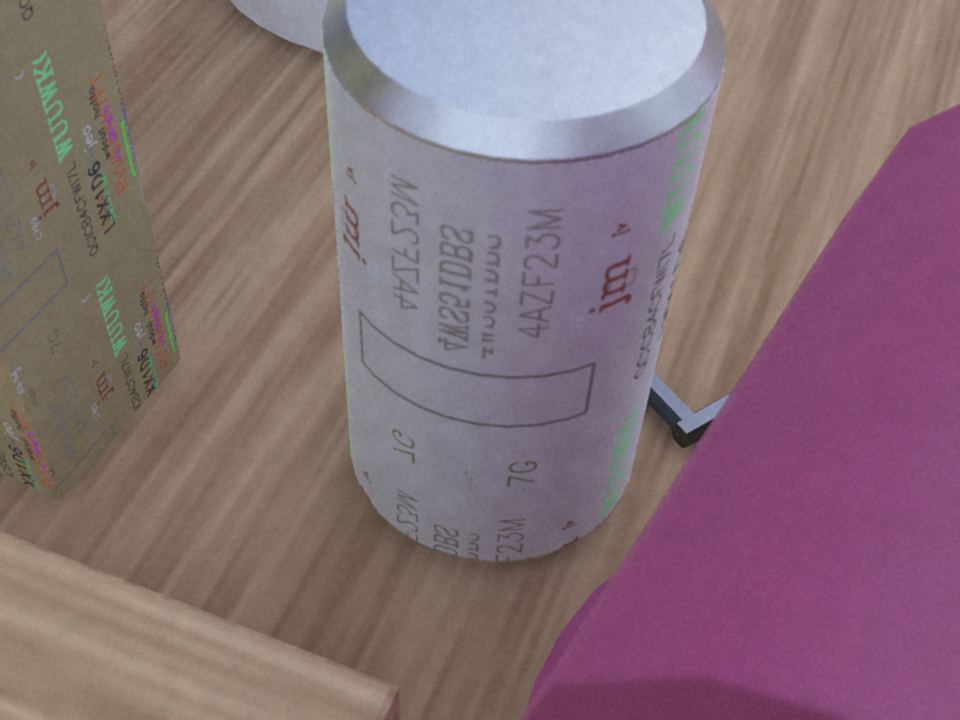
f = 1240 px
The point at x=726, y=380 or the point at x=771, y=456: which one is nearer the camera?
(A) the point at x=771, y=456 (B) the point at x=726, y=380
(A)
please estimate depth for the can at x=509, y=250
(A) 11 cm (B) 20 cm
(B)
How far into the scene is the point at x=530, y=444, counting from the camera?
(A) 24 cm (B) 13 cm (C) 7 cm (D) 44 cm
(A)
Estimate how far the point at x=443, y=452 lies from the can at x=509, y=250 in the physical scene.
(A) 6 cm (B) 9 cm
(A)
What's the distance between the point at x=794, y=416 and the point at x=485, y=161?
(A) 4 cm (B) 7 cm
(B)
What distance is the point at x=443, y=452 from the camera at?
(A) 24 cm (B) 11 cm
(A)
